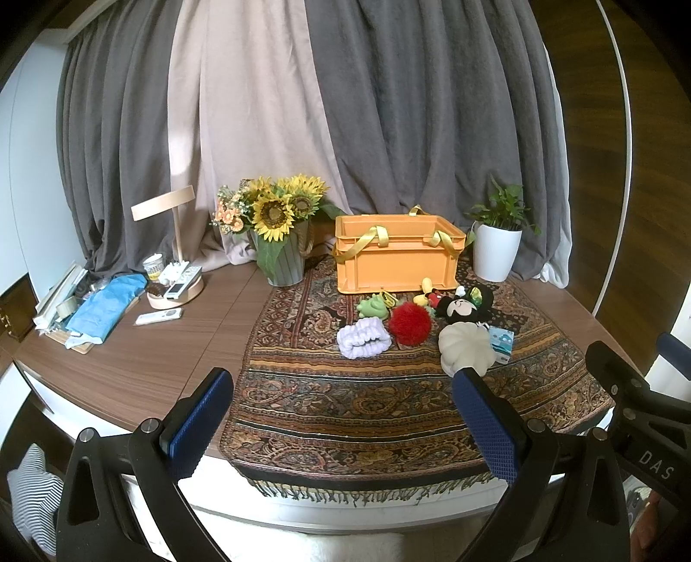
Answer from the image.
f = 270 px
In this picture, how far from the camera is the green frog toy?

51.1 cm

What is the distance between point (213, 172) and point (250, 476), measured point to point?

74.5 cm

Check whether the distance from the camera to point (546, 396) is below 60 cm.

yep

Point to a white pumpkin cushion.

(467, 348)

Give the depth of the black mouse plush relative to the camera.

47.5 cm

